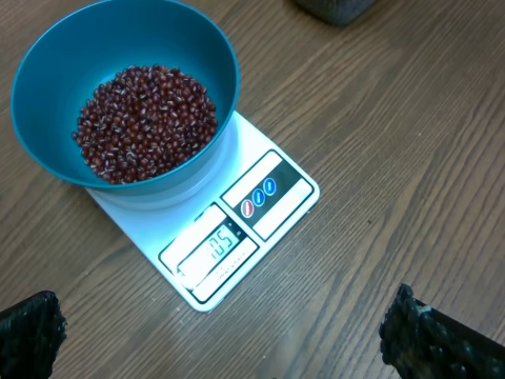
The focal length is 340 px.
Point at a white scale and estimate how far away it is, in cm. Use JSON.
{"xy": [205, 226], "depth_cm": 29.3}
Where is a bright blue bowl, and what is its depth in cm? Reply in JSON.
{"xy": [121, 33], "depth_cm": 29.7}
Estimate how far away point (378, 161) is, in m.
0.331
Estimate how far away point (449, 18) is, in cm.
39.3
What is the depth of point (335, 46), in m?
0.382
